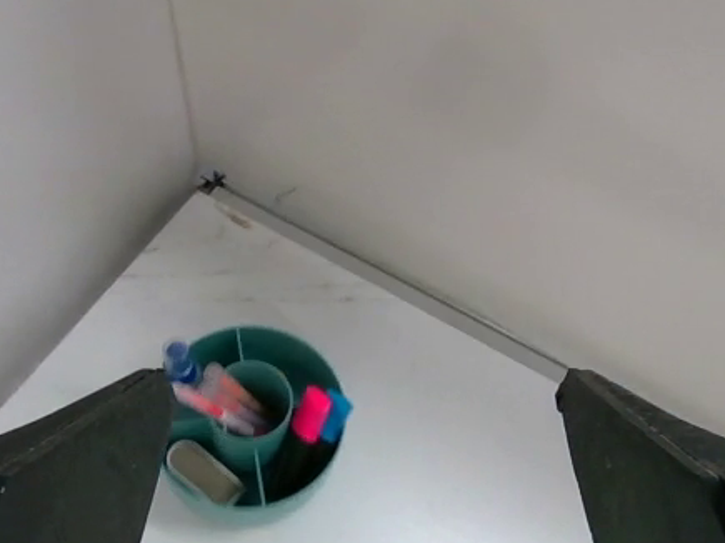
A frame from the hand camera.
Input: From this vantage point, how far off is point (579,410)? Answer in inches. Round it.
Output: 5 inches
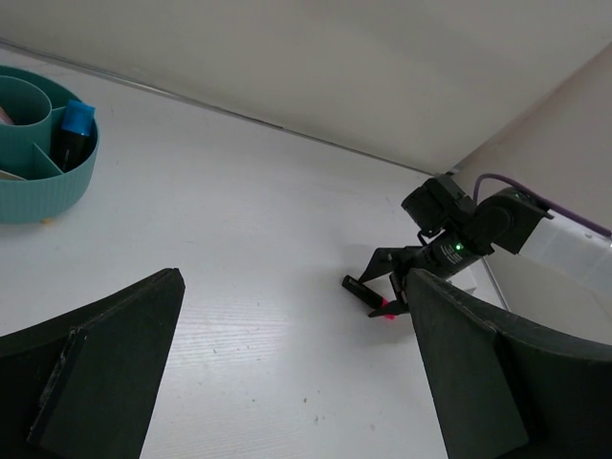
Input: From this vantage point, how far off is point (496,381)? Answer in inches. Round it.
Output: 3 inches
